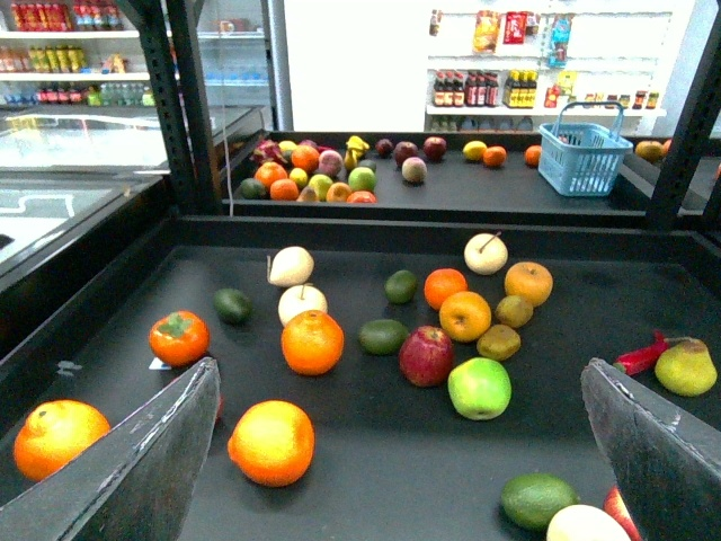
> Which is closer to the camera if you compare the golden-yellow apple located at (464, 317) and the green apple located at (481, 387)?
the green apple
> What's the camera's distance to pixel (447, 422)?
approx. 61.8 centimetres
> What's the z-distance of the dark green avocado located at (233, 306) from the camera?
approx. 78.0 centimetres
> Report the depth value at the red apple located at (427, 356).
approx. 64.5 centimetres
